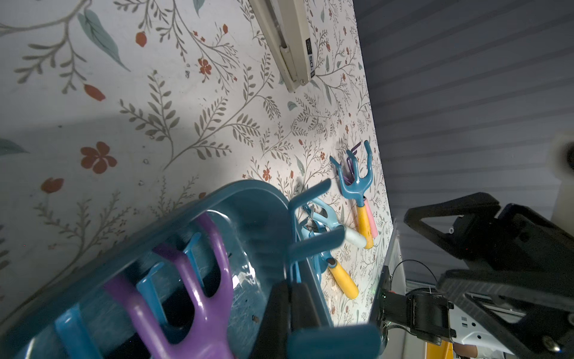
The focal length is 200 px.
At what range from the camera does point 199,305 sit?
13.6 centimetres

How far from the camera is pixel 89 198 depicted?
0.114 meters

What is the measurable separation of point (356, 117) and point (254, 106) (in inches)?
12.64

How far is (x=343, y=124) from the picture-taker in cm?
40.6

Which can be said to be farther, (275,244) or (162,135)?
(275,244)

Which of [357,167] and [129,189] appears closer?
[129,189]

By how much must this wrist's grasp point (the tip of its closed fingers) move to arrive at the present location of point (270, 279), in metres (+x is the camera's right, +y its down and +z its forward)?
(-0.016, 0.041, 0.101)

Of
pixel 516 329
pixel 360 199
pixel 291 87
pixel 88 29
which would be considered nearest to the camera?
pixel 88 29

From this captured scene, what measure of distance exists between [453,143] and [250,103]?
591 millimetres

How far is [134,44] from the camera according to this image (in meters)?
0.136

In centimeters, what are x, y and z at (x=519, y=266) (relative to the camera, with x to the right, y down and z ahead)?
(21.2, 7.4, 18.2)

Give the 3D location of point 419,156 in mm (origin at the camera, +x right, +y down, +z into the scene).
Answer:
(398, -65, 599)

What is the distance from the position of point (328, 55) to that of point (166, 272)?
1.299 ft

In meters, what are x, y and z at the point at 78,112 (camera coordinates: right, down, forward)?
(-0.117, -0.035, 0.113)

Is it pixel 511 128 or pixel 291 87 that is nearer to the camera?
pixel 291 87

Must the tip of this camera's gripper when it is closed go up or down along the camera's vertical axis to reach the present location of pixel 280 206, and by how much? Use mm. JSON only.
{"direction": "up", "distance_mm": 31}

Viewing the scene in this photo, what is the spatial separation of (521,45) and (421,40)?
186 mm

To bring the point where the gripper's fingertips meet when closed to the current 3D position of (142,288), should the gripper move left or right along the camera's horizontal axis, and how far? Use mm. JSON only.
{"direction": "left", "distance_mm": 86}

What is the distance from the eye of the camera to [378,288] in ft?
1.687

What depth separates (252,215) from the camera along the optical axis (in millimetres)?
170

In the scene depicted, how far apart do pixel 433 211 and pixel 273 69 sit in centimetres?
23.4

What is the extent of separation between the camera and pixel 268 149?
0.759ft

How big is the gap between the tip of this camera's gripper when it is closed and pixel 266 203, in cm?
6.6

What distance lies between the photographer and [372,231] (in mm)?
435

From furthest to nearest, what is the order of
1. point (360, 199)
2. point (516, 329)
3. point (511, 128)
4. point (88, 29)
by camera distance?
point (511, 128) > point (360, 199) > point (516, 329) > point (88, 29)

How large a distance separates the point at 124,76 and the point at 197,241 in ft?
0.385

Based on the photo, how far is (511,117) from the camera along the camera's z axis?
1.524 ft
